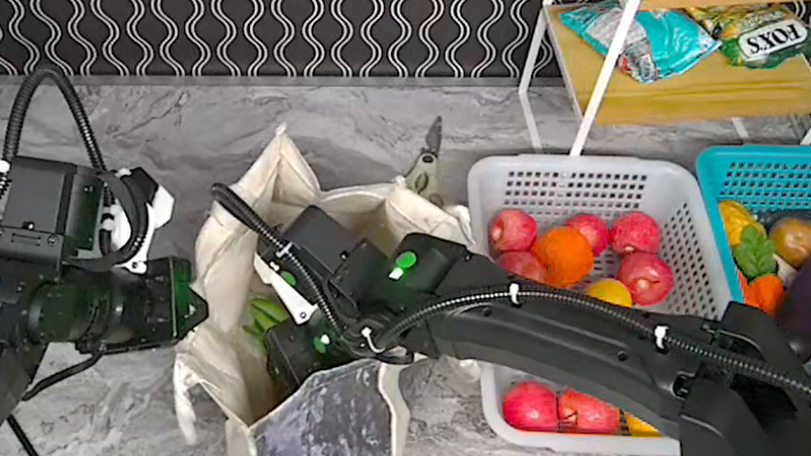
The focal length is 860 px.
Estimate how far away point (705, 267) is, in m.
0.934
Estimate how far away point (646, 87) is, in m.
1.001
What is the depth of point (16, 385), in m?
0.509
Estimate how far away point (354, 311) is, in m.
0.627
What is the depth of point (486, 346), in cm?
57.3
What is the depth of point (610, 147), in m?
1.161
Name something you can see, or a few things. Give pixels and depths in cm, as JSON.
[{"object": "orange carrot", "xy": [756, 254], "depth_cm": 100.0}, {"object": "teal white snack bag", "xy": [660, 42], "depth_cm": 101.6}, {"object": "green candy bag", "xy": [761, 36], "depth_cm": 102.1}, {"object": "brown kiwi potato", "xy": [794, 240], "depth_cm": 100.6}, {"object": "red apple", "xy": [528, 405], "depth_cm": 86.6}]
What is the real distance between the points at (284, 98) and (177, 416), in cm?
58.8
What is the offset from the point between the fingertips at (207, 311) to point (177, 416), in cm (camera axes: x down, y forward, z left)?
7.9, -4.4, 1.8
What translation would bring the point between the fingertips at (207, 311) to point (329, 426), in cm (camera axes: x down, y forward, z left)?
9.3, -2.7, -10.7
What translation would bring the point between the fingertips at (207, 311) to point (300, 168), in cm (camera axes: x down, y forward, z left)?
-12.7, 5.4, -7.9
